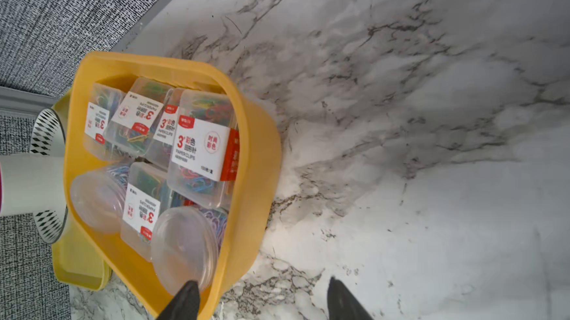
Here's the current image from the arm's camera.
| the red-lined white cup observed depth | 30.5cm |
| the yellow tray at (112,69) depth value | 21.6cm |
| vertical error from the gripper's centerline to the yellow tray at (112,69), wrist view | up: 7.6cm |
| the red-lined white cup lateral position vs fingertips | left: 33.2cm |
